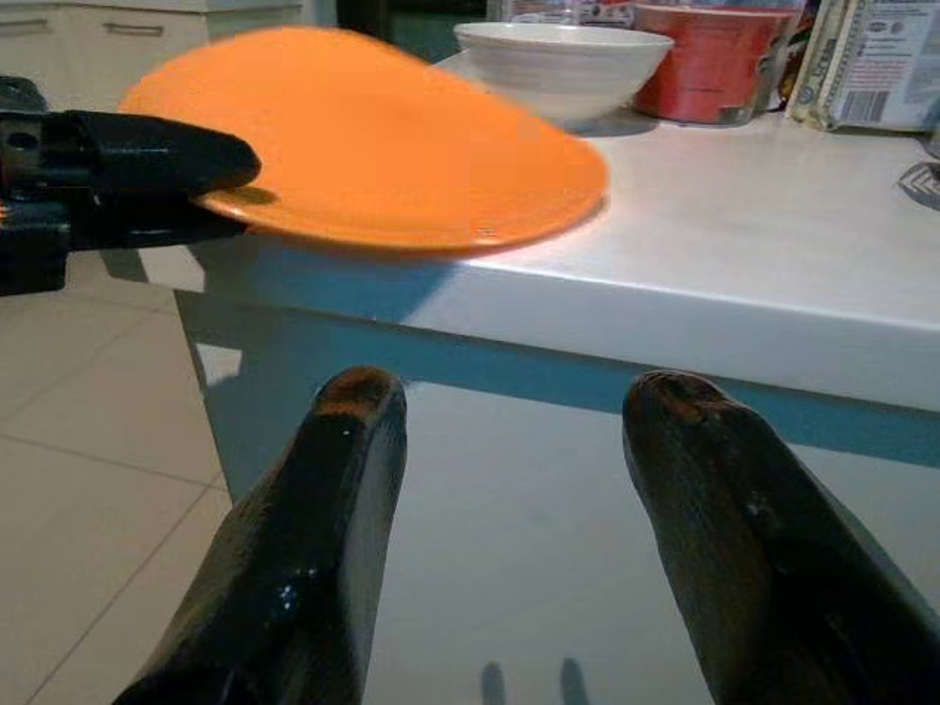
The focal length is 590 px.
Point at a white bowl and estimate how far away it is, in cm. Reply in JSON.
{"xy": [573, 74], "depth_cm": 37.5}
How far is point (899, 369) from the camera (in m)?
0.202
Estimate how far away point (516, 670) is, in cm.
39.3
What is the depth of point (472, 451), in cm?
29.5
